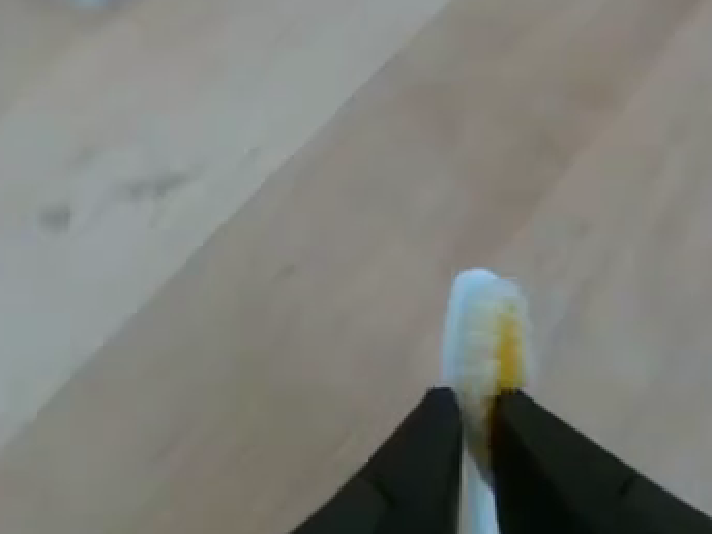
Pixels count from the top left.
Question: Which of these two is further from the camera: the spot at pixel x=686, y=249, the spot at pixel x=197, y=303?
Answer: The spot at pixel x=686, y=249 is deeper.

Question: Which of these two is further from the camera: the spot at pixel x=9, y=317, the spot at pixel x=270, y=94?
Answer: The spot at pixel x=270, y=94 is deeper.

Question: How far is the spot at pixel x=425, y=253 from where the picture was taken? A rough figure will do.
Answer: Somewhere near 14 cm.

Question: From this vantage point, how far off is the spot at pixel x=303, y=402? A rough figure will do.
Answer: 13 cm.

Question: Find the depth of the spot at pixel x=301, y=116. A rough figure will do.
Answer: Maybe 15 cm.

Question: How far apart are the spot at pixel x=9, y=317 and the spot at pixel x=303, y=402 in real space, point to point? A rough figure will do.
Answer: Around 6 cm, point to point.

